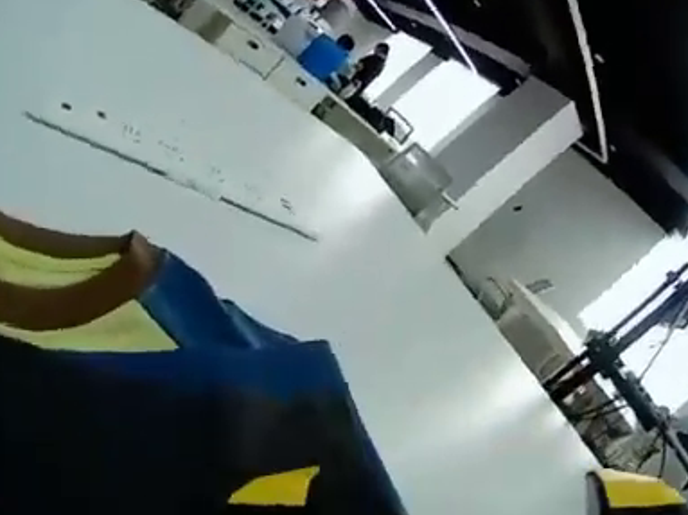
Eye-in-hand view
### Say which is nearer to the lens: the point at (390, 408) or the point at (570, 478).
the point at (390, 408)

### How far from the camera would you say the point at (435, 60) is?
18.3 ft

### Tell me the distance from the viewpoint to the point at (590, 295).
12.7 ft

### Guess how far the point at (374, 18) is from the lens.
20.1 ft

